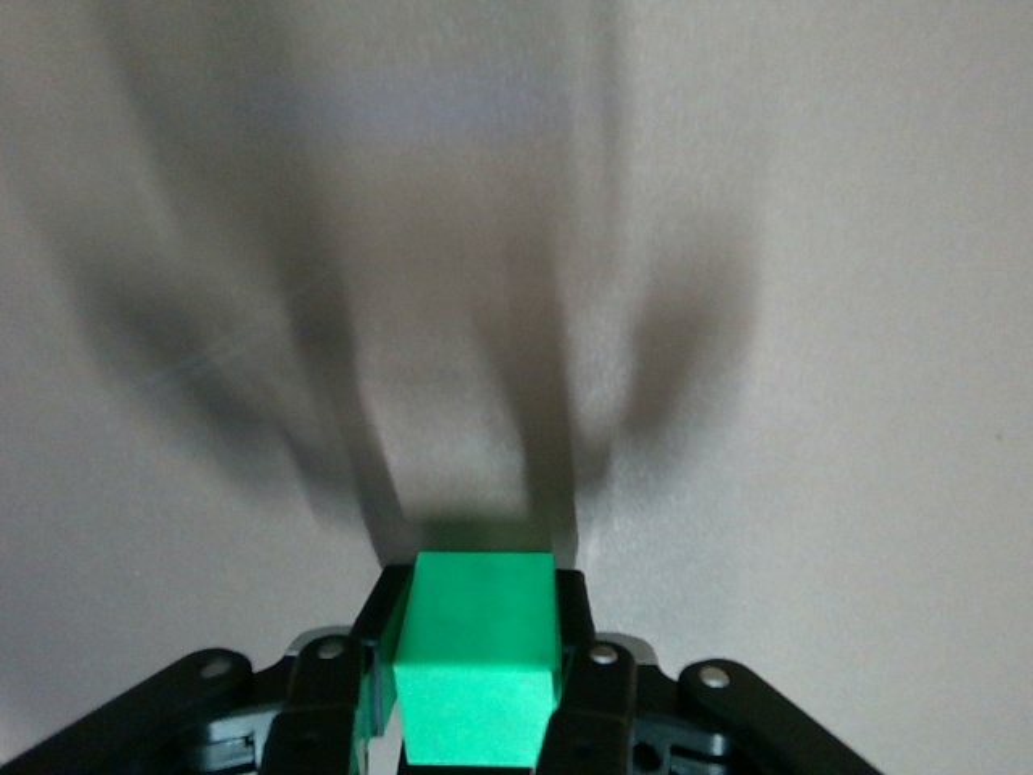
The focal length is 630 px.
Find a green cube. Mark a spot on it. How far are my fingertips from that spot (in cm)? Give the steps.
Where the fingertips would meet: at (481, 631), depth ≈ 16.4 cm
Green cube: at (478, 646), depth ≈ 12.4 cm
Ahead = object depth - fingertip depth = 12.4 - 16.4 = -4.0 cm
Right of the fingertips ≈ 0.2 cm
Down from the fingertips ≈ -1.2 cm
Distance = sqrt(ahead^2 + right^2 + down^2) = sqrt((-4.0)^2 + 0.2^2 + (-1.2)^2) = 4.2 cm
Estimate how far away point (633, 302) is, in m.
0.123
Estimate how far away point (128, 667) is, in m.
0.184
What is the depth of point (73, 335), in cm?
13.5
